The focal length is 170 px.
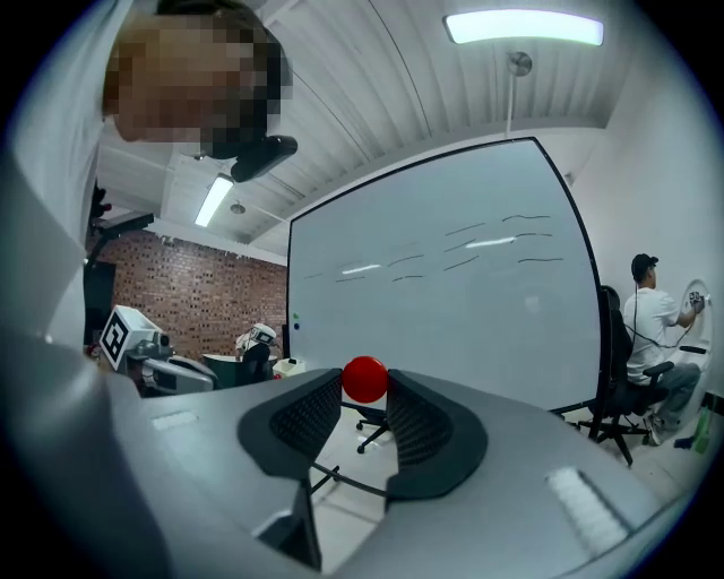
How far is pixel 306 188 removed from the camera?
77.92 inches

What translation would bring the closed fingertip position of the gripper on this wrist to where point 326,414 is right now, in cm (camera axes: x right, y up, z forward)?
(-1.4, -2.1, -2.3)

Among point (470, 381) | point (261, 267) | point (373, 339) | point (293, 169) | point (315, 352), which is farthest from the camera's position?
point (261, 267)

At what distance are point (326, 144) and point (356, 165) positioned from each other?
43.4 cm

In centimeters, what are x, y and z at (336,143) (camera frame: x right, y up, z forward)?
(-26.8, 143.7, 140.7)

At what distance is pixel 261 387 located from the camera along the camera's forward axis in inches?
2.79

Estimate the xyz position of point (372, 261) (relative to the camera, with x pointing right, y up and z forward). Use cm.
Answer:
(3.3, 8.7, 59.5)

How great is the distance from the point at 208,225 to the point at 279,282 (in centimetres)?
187.4

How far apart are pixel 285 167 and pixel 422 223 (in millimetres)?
1897

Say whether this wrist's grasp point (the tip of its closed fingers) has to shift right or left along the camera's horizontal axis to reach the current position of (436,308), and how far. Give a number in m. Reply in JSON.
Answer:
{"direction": "right", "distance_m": 0.215}

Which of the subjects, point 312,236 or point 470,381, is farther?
point 312,236

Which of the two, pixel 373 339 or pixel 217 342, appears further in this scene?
pixel 217 342

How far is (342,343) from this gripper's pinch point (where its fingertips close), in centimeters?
53.0

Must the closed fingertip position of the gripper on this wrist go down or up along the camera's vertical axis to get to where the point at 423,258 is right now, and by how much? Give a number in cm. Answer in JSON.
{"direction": "up", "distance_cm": 14.0}

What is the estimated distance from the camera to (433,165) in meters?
0.527

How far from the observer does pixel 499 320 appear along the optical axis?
0.374 m

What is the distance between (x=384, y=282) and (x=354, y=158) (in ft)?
5.760

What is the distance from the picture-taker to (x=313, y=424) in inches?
2.87

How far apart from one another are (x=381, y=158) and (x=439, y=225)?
1605 millimetres

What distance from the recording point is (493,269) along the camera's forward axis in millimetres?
399

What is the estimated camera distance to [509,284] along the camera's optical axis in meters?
0.372

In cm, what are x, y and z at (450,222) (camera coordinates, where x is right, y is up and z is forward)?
(27.0, 19.9, 47.8)

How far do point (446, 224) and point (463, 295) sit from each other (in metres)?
0.225

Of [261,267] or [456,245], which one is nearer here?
[456,245]

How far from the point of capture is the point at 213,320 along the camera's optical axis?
242.9cm

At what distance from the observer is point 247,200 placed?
197.7cm

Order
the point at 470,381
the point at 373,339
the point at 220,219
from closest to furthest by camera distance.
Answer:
the point at 470,381
the point at 373,339
the point at 220,219
